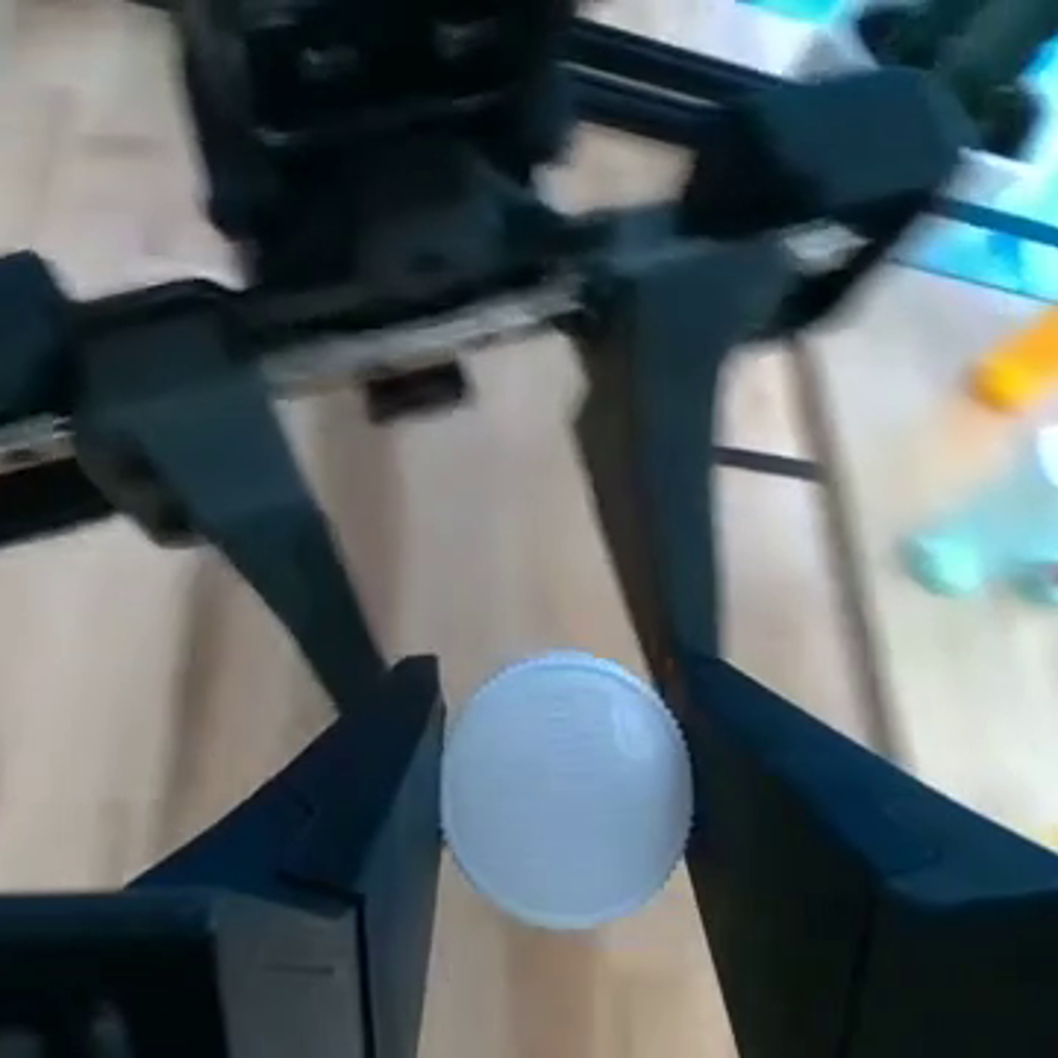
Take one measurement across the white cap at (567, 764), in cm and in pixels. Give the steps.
Physical size ≈ 2.6 cm
Edge pixels: (567, 653), (567, 927)
Apparent size = 927 - 653 = 274 px
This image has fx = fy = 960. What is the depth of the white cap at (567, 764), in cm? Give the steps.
Depth = focal length × physical size / apparent size = 960 × 2.6 / 274 = 9.1 cm
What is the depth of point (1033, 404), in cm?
36.9
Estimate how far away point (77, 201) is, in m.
0.45
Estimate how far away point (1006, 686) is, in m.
0.30
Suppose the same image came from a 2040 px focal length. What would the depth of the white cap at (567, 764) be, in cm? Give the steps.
Depth = focal length × physical size / apparent size = 2040 × 2.6 / 274 = 19.4 cm
